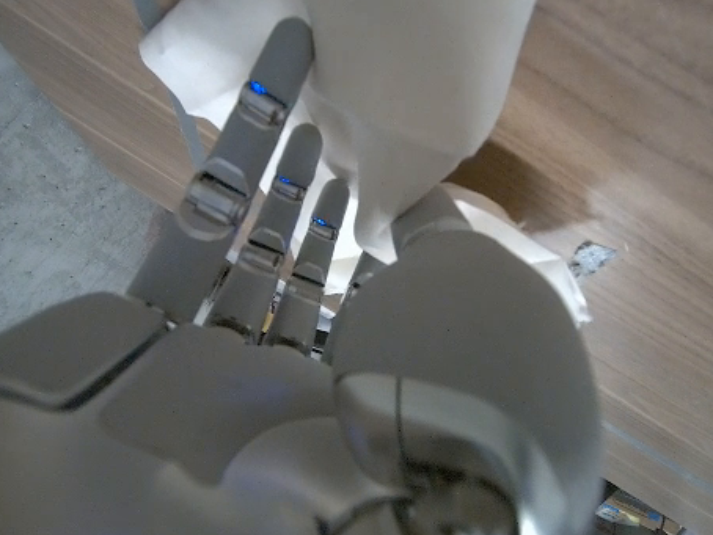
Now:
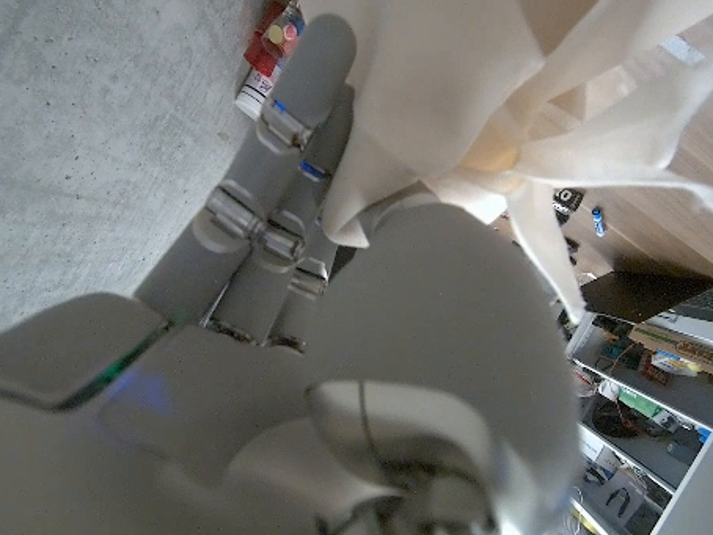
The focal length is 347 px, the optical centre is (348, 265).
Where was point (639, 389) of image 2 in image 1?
out of view
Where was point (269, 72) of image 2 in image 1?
hidden
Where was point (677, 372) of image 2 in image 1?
[621, 522]
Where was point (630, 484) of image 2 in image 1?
out of view
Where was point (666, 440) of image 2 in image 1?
out of view
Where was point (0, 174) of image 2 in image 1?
out of view
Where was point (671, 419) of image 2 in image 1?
out of view
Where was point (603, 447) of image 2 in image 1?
out of view
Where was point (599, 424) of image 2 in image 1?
out of view
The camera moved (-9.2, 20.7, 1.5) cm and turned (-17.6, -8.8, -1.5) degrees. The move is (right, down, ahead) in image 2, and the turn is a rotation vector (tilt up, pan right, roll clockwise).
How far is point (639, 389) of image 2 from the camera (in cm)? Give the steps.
Same point in image 1: out of view, so can't triangulate
Estimated depth ≈ 210.5 cm
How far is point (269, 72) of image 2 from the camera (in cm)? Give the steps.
Same point in image 1: hidden, so can't triangulate
Estimated depth ≈ 90.3 cm
